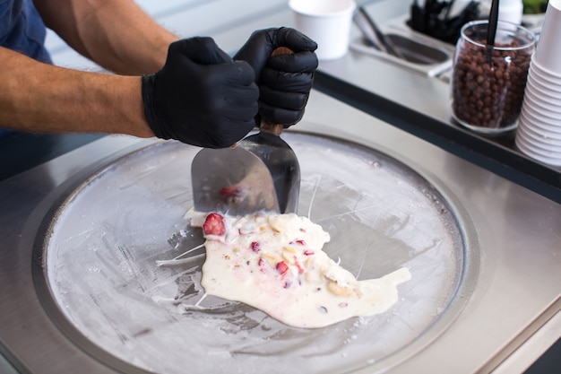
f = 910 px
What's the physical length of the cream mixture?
The physical length of the cream mixture comes to roughly 0.219 meters.

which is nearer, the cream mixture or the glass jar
Comparing the cream mixture with the glass jar, the nearer to the camera is the cream mixture.

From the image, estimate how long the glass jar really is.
The overall length of the glass jar works out to 0.136 meters.

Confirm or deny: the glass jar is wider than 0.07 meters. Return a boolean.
True

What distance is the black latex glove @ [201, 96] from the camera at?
From where the picture was taken, the black latex glove @ [201, 96] is about 0.884 meters away.

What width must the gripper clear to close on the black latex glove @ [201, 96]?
In reality, the black latex glove @ [201, 96] is 0.104 meters wide.

